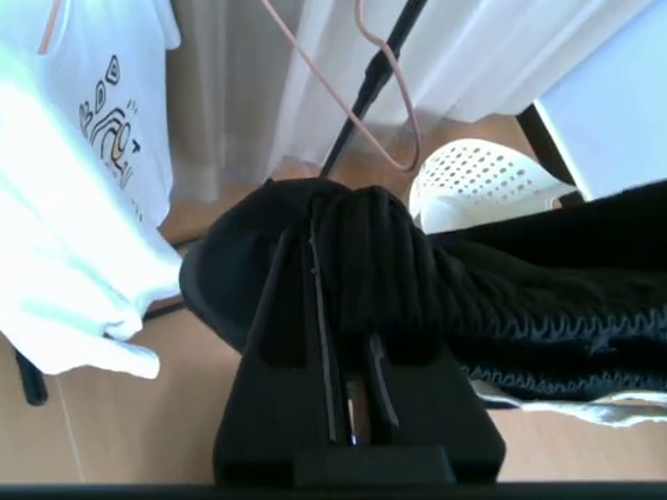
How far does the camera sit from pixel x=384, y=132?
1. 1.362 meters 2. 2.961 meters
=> 1
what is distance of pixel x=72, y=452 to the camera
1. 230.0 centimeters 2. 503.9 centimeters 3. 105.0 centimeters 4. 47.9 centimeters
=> 3
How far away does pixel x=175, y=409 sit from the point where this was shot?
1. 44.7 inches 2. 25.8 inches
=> 1
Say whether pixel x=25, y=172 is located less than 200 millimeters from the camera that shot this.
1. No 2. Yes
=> 1
